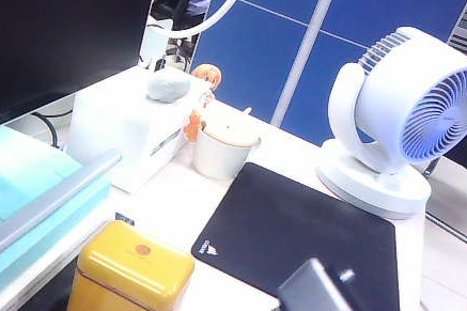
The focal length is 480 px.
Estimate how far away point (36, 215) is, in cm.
44.2
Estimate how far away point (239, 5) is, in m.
2.710
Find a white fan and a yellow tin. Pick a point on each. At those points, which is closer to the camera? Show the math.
White fan: at (414, 94), depth ≈ 74.6 cm
Yellow tin: at (131, 279), depth ≈ 36.7 cm
Depths: 36.7 < 74.6
Closer to the camera: yellow tin
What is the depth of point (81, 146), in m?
0.697
